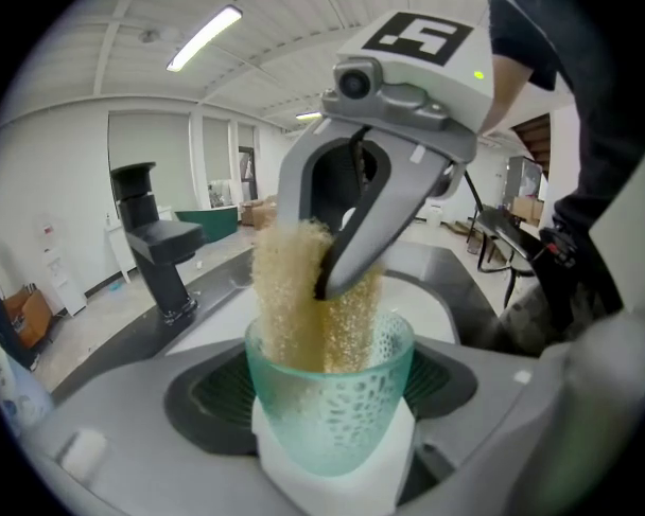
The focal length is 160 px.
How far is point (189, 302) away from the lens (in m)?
0.176

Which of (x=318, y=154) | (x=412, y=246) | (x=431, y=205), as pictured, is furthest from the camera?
(x=431, y=205)

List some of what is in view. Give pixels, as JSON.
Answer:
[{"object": "cup", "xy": [333, 414]}, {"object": "sponge", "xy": [294, 299]}]

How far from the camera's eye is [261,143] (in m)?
3.683

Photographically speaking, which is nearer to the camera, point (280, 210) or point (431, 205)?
point (280, 210)

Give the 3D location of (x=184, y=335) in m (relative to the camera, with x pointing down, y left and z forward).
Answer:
(0.092, 0.166, 0.145)

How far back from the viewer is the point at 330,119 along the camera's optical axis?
4.13 inches

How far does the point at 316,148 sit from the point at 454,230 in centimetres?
423.4

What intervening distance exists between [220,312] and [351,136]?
24.9cm

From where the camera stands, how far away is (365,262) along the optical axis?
9.4 centimetres

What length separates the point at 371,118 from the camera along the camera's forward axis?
95 mm

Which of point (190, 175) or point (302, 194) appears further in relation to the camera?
point (190, 175)

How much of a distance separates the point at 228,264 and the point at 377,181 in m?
0.306

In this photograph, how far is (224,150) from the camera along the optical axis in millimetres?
2958

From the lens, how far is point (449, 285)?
0.733 ft

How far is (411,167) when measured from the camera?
0.295 ft

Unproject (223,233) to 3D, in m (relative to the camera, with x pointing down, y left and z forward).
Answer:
(-0.480, 1.930, 2.810)

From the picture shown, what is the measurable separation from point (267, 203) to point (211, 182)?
1.448 meters
